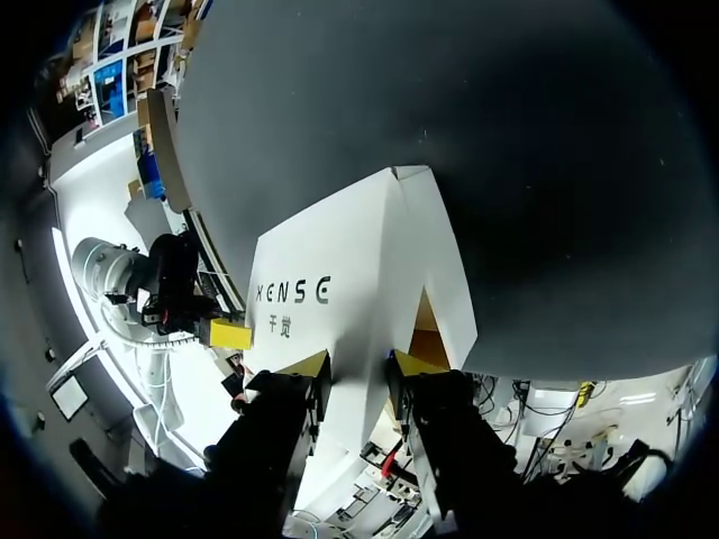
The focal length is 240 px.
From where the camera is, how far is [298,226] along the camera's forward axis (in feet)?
0.564

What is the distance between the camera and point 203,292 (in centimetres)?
116.7

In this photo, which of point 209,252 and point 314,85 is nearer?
point 314,85

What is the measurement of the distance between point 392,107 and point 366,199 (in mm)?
75

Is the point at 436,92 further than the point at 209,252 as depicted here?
No

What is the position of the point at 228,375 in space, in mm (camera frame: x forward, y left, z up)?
(2680, 1856, -1466)

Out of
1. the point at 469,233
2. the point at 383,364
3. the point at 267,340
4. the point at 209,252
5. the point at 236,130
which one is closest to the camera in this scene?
the point at 383,364

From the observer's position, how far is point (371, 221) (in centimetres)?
11.6

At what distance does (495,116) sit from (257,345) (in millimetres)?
246

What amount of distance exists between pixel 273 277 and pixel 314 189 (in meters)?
0.096

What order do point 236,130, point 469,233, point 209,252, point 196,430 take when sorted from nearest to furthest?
1. point 469,233
2. point 236,130
3. point 209,252
4. point 196,430

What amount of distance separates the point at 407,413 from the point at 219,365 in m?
3.489

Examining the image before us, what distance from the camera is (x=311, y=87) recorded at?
0.158 meters

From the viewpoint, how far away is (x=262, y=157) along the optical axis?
0.253 metres

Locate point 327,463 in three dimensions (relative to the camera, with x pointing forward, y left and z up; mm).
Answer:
(3033, 595, -3311)

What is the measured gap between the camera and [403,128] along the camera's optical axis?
13.6 centimetres

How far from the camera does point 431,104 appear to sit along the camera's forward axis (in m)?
0.115

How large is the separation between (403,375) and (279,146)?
0.248 metres

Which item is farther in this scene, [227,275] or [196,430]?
[196,430]

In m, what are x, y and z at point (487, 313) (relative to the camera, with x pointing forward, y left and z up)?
(0.160, -0.094, -0.033)

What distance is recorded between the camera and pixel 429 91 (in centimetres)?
11.1

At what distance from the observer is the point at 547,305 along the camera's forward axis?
0.403 feet

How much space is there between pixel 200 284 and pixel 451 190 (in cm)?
142.7
